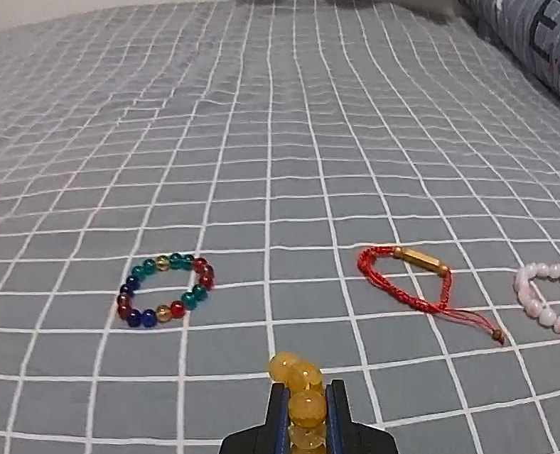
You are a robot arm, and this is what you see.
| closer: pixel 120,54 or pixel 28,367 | pixel 28,367 |
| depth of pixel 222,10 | 96.2cm |
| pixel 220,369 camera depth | 22.5cm |
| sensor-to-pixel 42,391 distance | 20.7cm |
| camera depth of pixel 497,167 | 45.8cm |
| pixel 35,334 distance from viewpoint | 24.1cm |
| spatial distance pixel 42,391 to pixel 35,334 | 4.6cm |
